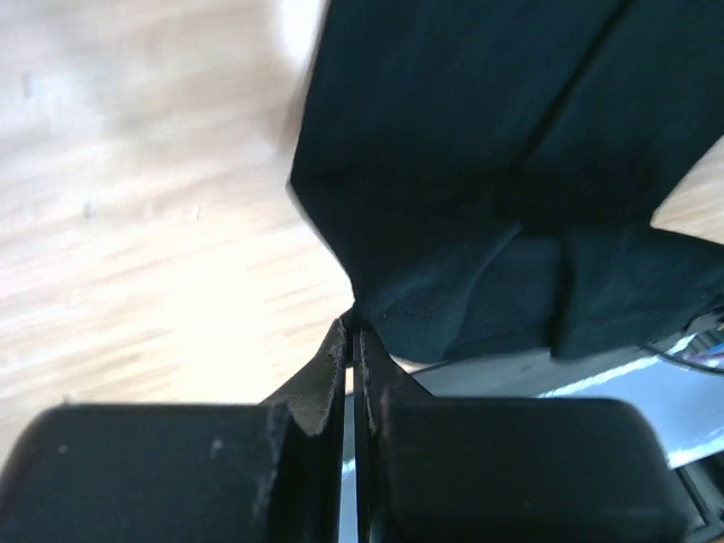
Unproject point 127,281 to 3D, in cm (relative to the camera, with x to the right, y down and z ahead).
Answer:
(-12.2, 0.4, 22.8)

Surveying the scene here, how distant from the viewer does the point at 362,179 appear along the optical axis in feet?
0.72

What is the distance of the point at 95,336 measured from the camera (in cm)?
24.6

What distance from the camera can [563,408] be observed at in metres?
0.03

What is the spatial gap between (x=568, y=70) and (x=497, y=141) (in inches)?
1.81

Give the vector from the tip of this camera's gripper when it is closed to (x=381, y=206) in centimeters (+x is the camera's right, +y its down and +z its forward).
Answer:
(1.3, -5.1, 7.0)

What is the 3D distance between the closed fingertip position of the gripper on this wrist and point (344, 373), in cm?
5.3

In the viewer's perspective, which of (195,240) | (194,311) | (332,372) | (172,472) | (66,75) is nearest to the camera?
(172,472)

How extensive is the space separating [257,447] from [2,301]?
0.25 metres

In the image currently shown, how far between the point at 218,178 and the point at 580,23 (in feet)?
0.59

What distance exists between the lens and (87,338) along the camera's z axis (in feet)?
0.81

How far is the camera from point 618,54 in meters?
0.21

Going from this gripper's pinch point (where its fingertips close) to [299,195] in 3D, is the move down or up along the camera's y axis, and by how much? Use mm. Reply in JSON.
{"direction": "up", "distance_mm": 56}

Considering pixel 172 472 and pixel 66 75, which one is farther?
pixel 66 75

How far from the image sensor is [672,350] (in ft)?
1.51

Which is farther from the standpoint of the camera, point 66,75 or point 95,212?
point 95,212

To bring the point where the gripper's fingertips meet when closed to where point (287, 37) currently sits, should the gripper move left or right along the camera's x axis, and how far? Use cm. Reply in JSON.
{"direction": "left", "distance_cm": 2.6}

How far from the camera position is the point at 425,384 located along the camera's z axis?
14.53 inches

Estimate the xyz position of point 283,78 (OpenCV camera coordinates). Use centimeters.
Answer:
(-3.3, -8.1, 18.2)

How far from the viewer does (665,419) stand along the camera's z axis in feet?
1.96

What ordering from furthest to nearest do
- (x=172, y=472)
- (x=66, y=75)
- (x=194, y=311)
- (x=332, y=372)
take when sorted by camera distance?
1. (x=194, y=311)
2. (x=66, y=75)
3. (x=332, y=372)
4. (x=172, y=472)

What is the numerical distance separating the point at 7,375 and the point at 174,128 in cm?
18.1

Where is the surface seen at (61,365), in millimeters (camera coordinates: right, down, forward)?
(-174, 53, 254)

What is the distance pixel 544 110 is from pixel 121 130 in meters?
0.20

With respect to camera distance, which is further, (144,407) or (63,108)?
(63,108)

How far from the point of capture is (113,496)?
2.9cm

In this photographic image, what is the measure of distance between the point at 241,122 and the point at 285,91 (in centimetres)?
2.3
